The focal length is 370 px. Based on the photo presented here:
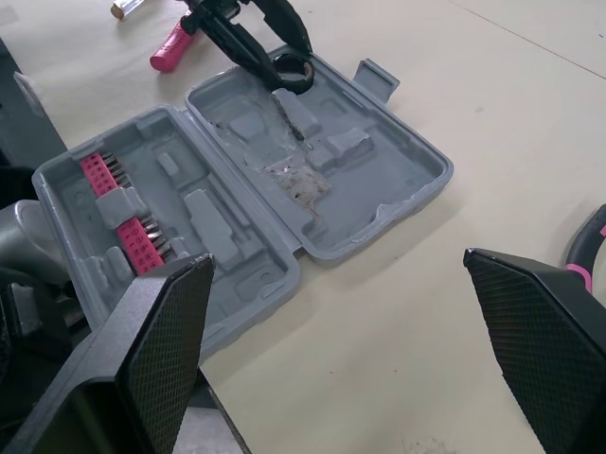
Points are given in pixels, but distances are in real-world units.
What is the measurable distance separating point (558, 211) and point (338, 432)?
0.209m

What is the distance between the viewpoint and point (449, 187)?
0.270 meters

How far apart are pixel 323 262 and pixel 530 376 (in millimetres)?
158

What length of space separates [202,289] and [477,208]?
0.224 m

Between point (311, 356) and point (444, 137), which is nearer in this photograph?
point (311, 356)

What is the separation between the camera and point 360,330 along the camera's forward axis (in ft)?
0.726

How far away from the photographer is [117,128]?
0.958 ft

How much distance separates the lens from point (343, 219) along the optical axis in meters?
0.252

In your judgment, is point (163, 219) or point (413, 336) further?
point (163, 219)

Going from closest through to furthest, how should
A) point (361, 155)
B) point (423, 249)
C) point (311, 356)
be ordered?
point (311, 356), point (423, 249), point (361, 155)

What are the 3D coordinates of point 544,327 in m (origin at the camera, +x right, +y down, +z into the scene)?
(0.045, 0.019, 0.069)

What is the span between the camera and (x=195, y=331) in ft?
0.282

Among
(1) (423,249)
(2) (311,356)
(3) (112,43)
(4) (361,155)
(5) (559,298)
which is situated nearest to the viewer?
(5) (559,298)

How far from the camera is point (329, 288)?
0.774ft

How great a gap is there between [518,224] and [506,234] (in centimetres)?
1.3

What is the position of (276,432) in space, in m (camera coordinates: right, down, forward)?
(-0.015, 0.109, 0.196)

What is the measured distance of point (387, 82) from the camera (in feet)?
0.921

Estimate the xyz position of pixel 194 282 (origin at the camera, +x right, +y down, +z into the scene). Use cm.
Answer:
(-2.6, 1.3, 8.8)

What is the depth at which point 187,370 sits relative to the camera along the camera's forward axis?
0.260ft

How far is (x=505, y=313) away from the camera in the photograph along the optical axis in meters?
0.083

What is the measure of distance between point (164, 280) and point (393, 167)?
8.84 inches

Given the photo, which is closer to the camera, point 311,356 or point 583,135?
point 311,356

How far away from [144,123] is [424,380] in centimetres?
27.4
